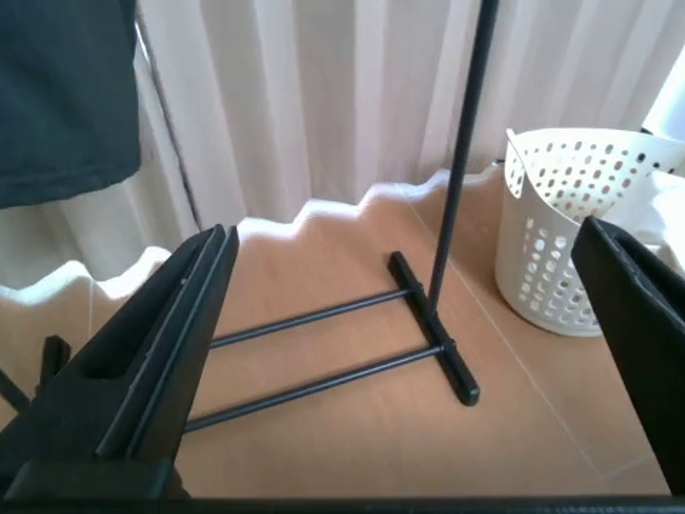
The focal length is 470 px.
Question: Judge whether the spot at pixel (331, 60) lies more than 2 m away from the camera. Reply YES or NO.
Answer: NO.

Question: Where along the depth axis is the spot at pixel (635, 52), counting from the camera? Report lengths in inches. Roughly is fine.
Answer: 50 in.

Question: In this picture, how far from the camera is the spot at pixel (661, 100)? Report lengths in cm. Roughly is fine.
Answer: 141 cm.

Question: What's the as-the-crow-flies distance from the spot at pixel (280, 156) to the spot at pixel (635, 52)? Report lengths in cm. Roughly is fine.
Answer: 105 cm.

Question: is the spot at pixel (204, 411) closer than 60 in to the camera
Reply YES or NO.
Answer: YES.

